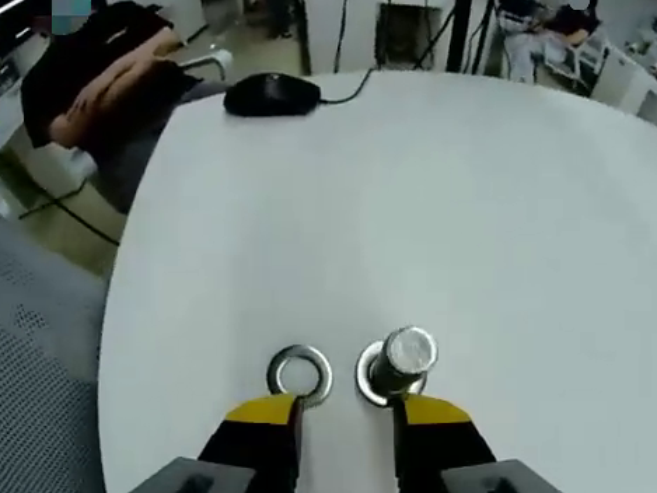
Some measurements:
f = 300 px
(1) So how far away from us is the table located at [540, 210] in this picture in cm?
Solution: It's about 20.8 cm away.
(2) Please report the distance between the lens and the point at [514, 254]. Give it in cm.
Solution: I'd estimate 18.6 cm.
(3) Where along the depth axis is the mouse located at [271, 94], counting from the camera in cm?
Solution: 28.1 cm or so.
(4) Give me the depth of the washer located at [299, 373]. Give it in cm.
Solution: It's roughly 15.2 cm from the lens.
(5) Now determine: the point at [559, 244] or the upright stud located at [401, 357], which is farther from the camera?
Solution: The point at [559, 244] lies farther out.
